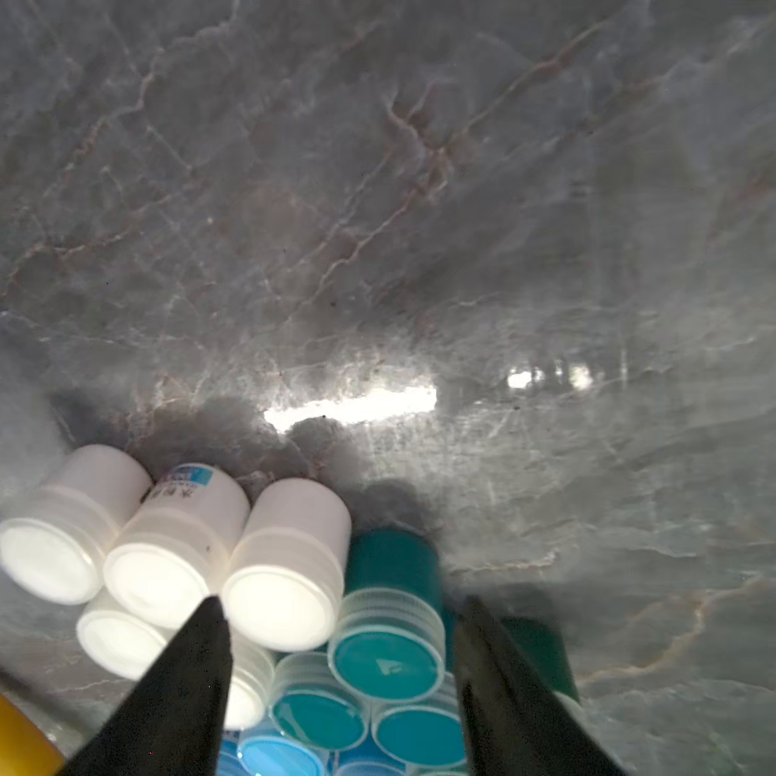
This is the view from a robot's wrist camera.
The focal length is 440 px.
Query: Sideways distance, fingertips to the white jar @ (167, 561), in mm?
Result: Approximately 46 mm to the left.
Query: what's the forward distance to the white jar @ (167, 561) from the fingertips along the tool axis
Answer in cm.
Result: 2.3 cm ahead.
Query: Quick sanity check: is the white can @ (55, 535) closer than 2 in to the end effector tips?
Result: No
